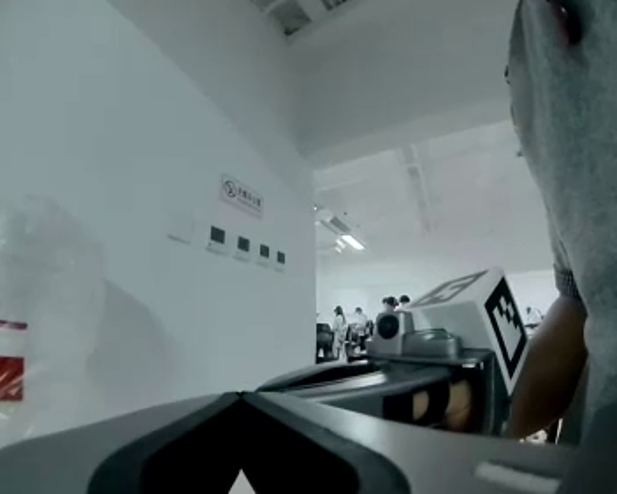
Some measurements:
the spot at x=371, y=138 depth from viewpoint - 55.4 inches
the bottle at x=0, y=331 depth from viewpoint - 6.4 inches
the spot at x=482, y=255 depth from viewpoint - 184.0 inches
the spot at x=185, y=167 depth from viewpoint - 30.3 inches
